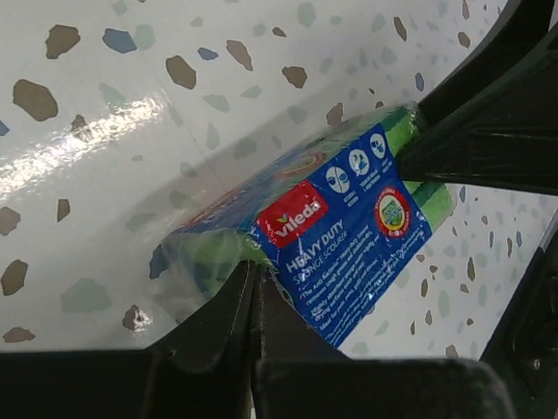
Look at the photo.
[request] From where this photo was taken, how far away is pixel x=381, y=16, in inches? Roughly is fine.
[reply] 12 in
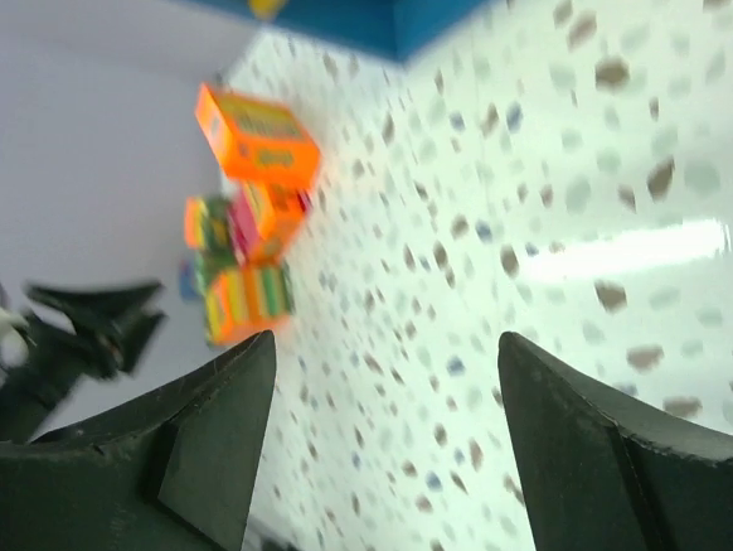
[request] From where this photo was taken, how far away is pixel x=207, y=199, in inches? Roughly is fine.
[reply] 28 in
